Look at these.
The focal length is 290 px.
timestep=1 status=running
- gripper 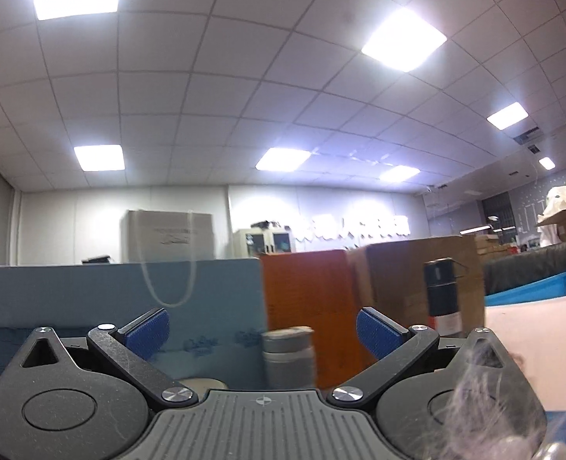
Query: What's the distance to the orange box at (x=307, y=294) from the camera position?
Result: 56.1 cm
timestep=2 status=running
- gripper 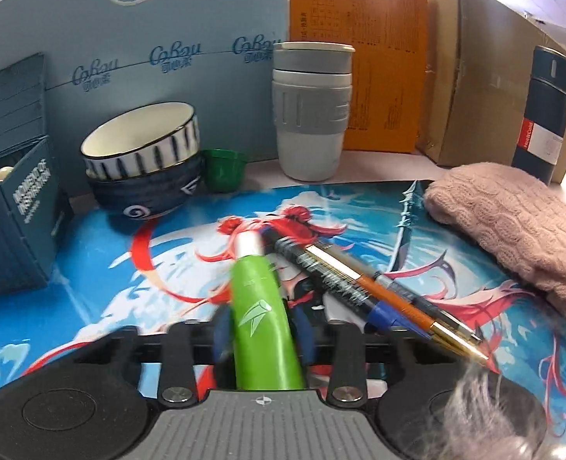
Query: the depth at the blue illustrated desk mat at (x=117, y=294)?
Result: 17.4 cm
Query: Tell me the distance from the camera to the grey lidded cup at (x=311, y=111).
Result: 25.7 cm
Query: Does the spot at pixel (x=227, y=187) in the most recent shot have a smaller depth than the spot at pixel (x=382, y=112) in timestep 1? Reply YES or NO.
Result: YES
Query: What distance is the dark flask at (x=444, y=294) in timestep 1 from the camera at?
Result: 47.3 cm
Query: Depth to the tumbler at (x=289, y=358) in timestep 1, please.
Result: 41.0 cm
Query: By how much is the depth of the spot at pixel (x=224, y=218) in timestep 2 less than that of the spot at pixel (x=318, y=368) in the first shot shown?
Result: 27.6 cm
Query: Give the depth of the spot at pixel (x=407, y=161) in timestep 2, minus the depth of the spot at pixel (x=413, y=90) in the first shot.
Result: -214.7 cm
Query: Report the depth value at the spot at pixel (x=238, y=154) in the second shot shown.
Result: 26.6 cm
